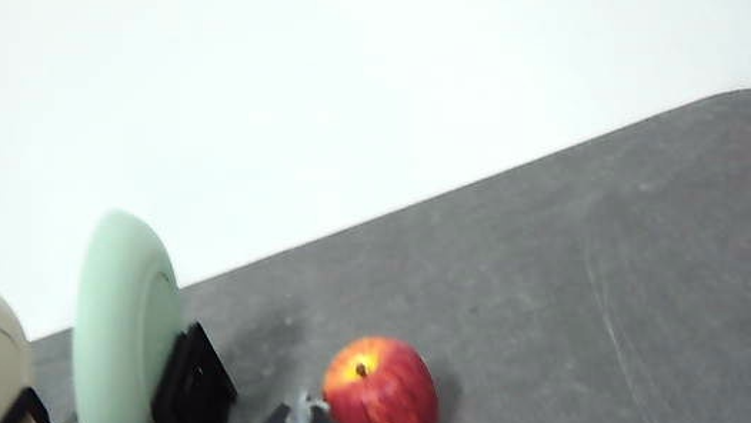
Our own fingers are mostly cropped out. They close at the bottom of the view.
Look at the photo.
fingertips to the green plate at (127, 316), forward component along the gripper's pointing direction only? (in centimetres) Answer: 26.0
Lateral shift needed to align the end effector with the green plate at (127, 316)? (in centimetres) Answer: left: 11.2
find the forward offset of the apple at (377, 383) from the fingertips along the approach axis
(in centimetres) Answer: 23.0
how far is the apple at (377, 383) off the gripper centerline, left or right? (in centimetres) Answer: right: 4.4
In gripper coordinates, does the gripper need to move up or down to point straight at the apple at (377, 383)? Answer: down
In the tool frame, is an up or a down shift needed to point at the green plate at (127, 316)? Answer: down
